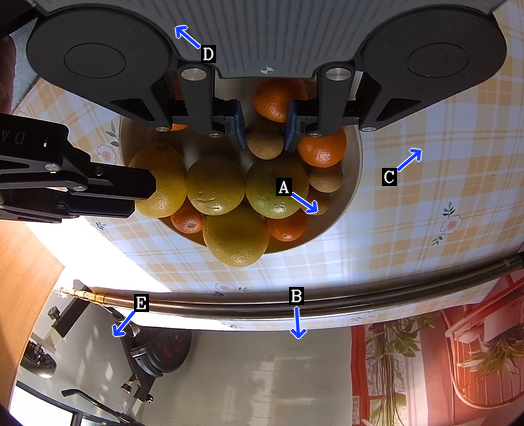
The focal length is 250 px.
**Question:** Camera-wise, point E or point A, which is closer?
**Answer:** Point A

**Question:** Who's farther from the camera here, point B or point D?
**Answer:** Point B

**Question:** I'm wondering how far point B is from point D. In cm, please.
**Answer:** 152.1 cm

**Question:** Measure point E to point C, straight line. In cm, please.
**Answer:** 153.8 cm

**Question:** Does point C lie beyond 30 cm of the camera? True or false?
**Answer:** False

